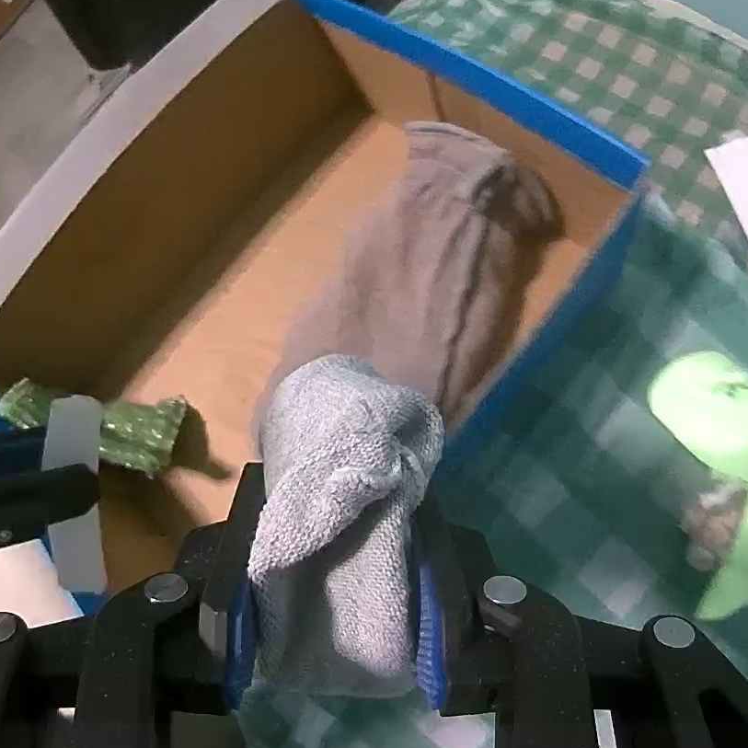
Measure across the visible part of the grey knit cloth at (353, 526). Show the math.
Actual size ≈ 2.5 cm
Opposite edges: (260, 516), (408, 533)
Size in the image = √((408 - 260)² + (533 - 516)²) = 149 px
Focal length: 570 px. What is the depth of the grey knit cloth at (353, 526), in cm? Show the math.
Depth = focal length × actual size / size in the image = 570 × 2.5 / 149 = 9.6 cm
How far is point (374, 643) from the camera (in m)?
0.086
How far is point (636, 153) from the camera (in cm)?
19.0
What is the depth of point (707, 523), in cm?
20.9
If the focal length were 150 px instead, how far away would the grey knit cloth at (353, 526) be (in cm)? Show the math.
Depth = focal length × actual size / size in the image = 150 × 2.5 / 149 = 2.5 cm
